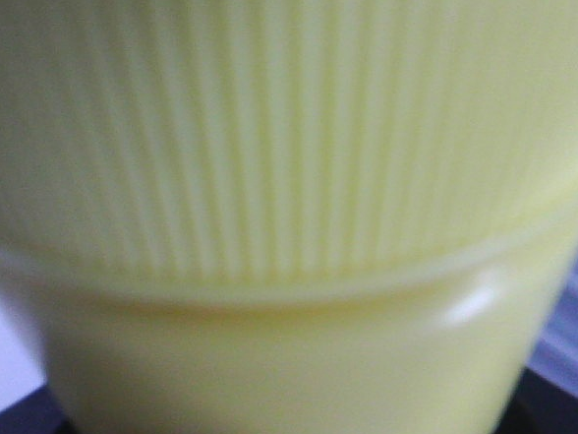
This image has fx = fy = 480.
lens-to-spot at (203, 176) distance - 10.6 centimeters
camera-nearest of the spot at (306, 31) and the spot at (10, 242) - The spot at (306, 31)
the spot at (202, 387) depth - 8.3 centimeters
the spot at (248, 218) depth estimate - 11.4 centimeters
